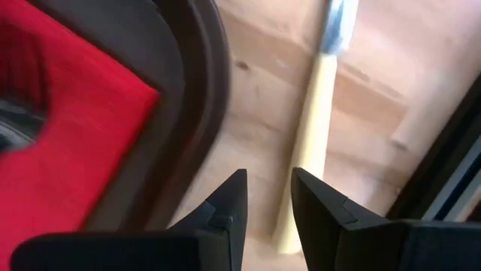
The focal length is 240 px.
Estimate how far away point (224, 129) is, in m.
0.132
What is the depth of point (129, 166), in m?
0.128
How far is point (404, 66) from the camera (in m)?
0.134
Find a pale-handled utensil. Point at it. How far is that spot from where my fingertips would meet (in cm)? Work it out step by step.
Where the fingertips would meet: pixel (267, 177), depth ≈ 10.9 cm
Pale-handled utensil: pixel (319, 113), depth ≈ 13.3 cm
Forward = object depth - fingertip depth = 13.3 - 10.9 = 2.4 cm
Right of the fingertips ≈ 3.1 cm
Down from the fingertips ≈ -3.1 cm
Distance = sqrt(forward^2 + right^2 + down^2) = sqrt(2.4^2 + 3.1^2 + (-3.1)^2) = 5.0 cm
